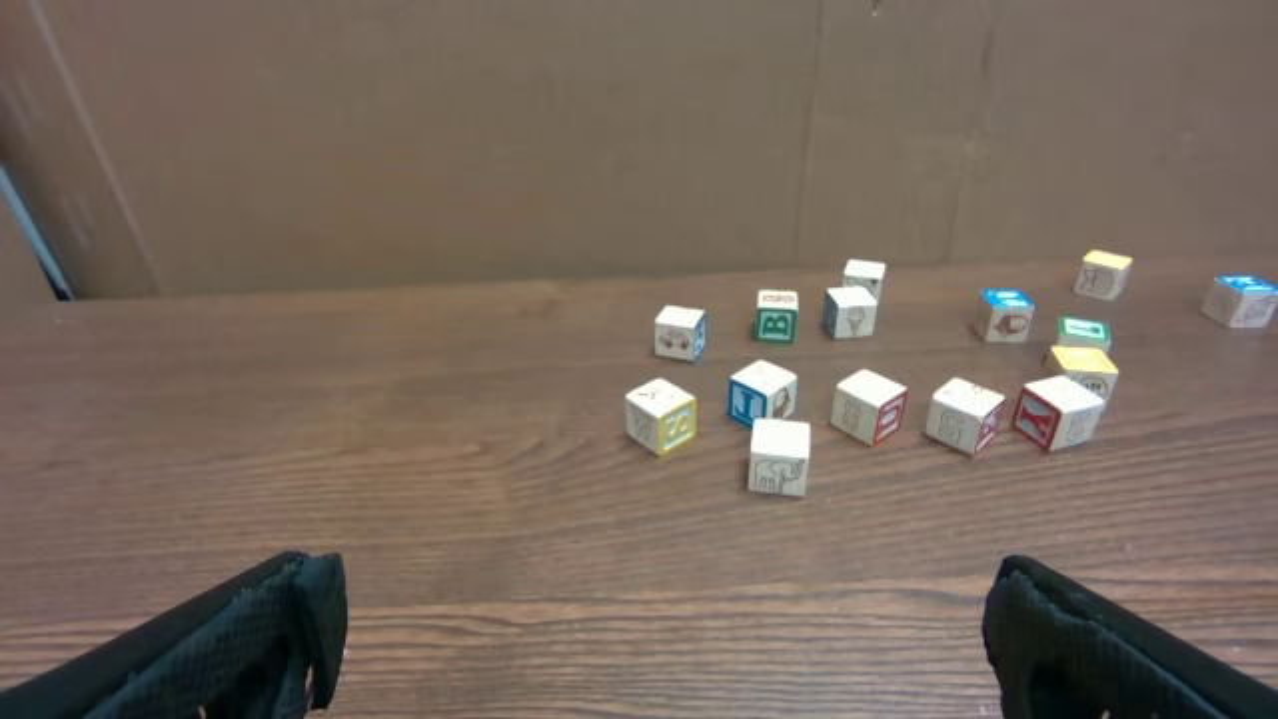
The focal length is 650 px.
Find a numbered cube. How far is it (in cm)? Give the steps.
Location: (659, 402)
Edges: (660, 380), (660, 454)
Size in pixels = 454 − 380 = 74 px
Real size ≈ 4.4 cm
Distance = focal length × real size / size in pixels = 650 × 4.4 / 74 = 38.6 cm
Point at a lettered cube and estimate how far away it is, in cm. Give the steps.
Location: (965, 412)
Edges: (930, 403), (995, 428)
Size in pixels = √((995 − 930)² + (428 − 403)²) = 70 px
Real size ≈ 3.8 cm
Distance = focal length × real size / size in pixels = 650 × 3.8 / 70 = 35.3 cm
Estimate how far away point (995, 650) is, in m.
0.09
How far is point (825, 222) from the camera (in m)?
0.61
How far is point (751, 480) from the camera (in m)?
0.35
